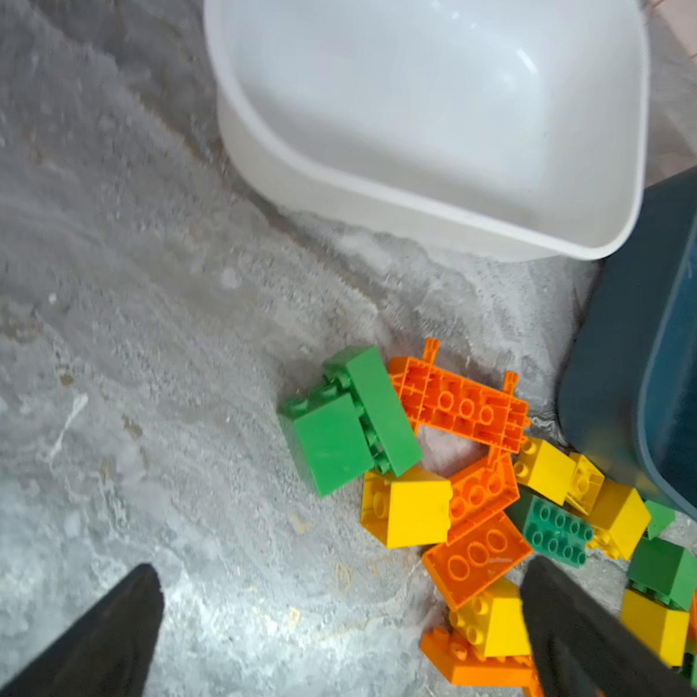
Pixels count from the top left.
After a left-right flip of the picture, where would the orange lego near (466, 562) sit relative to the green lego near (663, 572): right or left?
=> Right
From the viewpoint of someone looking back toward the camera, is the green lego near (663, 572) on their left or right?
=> Left
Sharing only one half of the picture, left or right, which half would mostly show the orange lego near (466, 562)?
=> Right
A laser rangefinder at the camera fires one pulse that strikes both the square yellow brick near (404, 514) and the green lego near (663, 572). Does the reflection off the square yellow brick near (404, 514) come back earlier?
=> Yes
